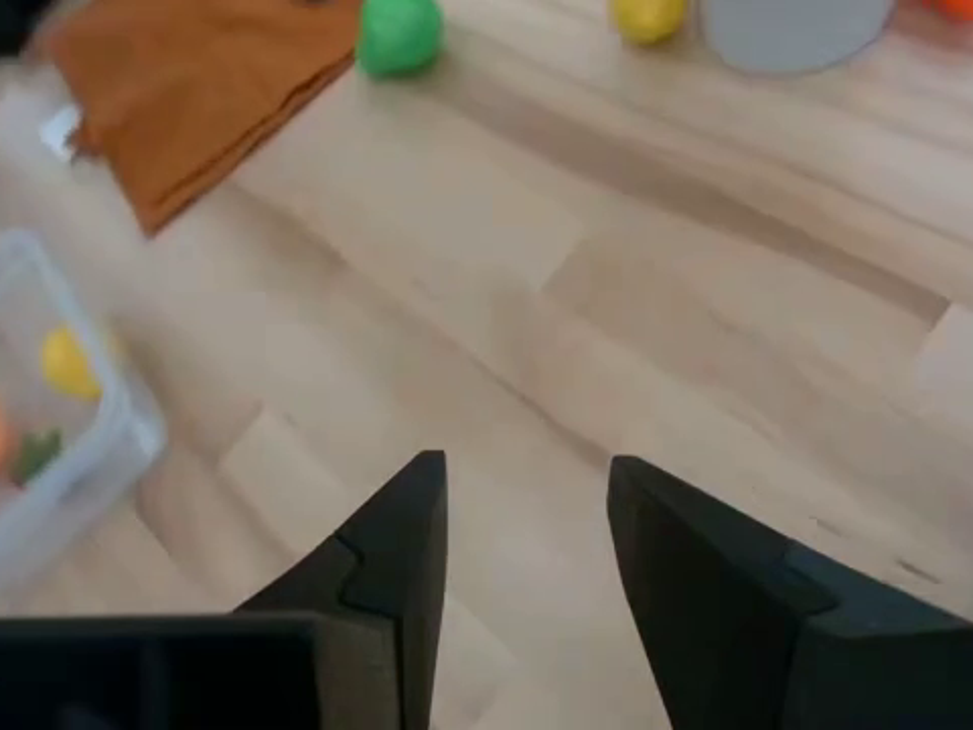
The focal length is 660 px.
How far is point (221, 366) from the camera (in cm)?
38.6
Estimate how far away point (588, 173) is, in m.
0.351
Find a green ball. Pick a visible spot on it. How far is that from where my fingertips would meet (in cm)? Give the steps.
Where the fingertips would meet: pixel (518, 484), depth ≈ 10.9 cm
Green ball: pixel (400, 43), depth ≈ 38.9 cm
Ahead = object depth - fingertip depth = 38.9 - 10.9 = 28.0 cm
Right of the fingertips ≈ -4.2 cm
Down from the fingertips ≈ -21.3 cm
Distance = √(ahead² + right² + down²) = √(28.0² + (-4.2)² + (-21.3)²) = 35.4 cm
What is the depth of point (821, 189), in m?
0.308
